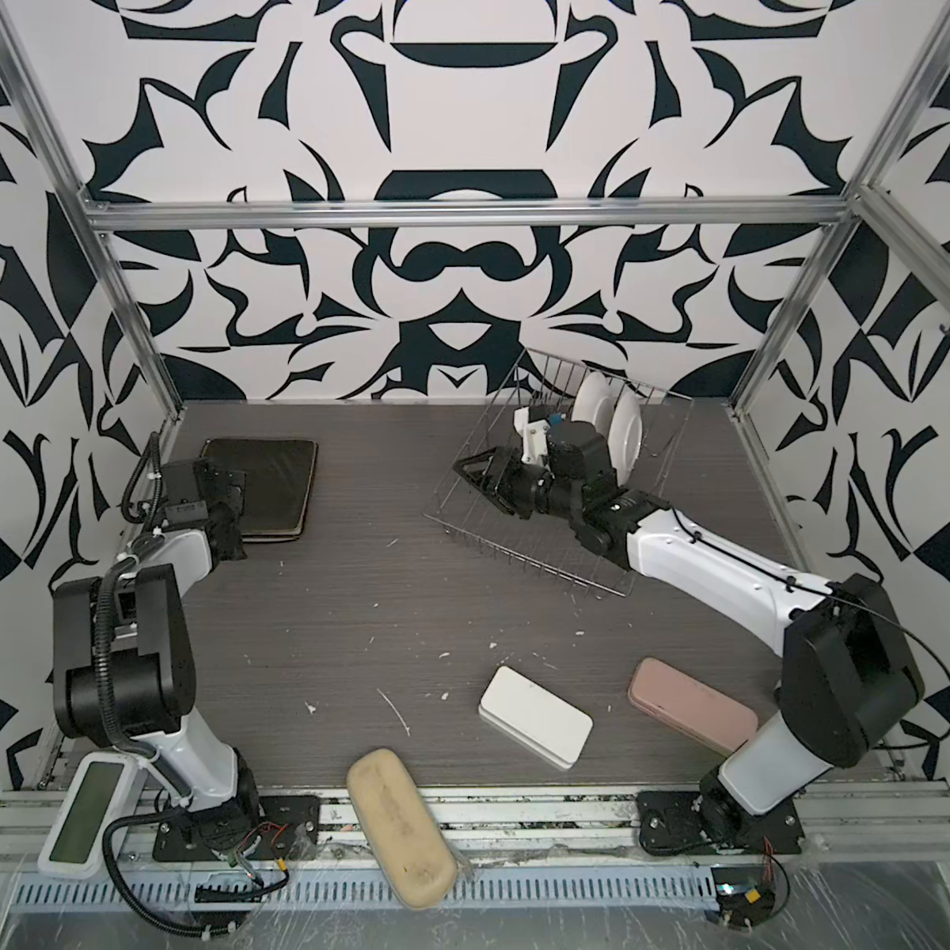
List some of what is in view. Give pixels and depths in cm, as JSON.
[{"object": "slotted cable duct", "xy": [679, 883], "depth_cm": 71.9}, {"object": "small circuit board", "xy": [746, 894], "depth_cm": 71.3}, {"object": "beige oblong case", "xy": [412, 845], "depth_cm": 70.7}, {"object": "white rectangular case", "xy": [545, 725], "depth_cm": 79.2}]
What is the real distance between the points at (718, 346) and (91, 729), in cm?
119.7
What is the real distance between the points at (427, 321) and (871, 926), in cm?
106.1
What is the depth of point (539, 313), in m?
1.14
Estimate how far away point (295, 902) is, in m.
0.70
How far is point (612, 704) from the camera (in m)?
0.85
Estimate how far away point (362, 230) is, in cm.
100.2
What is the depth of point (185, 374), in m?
1.23
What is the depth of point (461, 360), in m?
1.21
